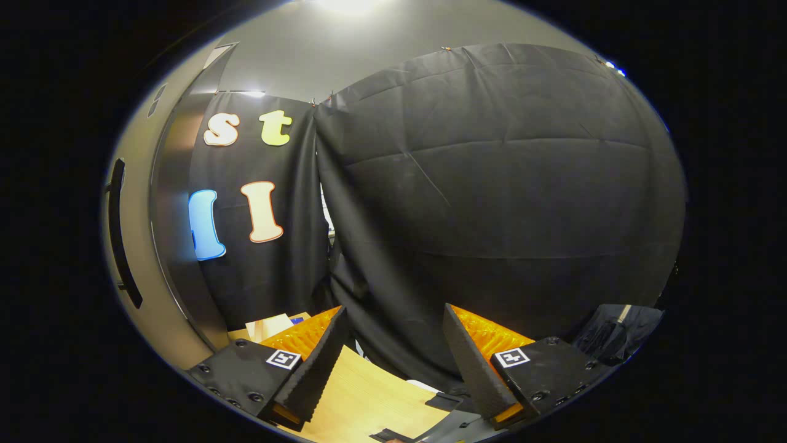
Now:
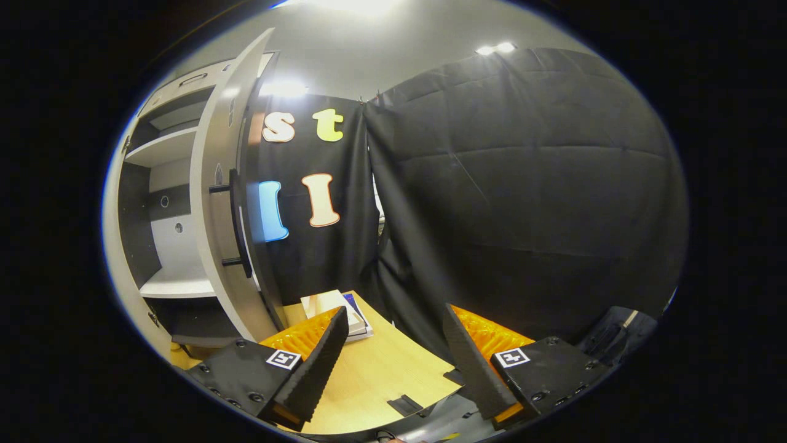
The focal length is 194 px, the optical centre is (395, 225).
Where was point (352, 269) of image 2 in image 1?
[302, 288]
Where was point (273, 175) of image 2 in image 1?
[210, 183]
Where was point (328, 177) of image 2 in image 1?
[270, 185]
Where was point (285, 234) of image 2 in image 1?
[222, 251]
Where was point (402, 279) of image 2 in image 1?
[359, 297]
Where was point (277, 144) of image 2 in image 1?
[218, 148]
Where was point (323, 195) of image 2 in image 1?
[264, 206]
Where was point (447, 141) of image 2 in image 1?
[401, 139]
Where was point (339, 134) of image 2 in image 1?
[286, 137]
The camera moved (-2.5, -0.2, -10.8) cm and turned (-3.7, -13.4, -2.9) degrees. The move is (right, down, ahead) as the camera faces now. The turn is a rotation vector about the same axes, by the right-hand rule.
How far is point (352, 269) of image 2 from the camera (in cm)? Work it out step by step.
Match in image 1: (302, 288)
Lens distortion: too large to triangulate
Depth by eye ≈ 109.4 cm
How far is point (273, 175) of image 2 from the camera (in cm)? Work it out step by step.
Match in image 1: (210, 183)
Lens distortion: too large to triangulate
Depth by eye ≈ 78.5 cm
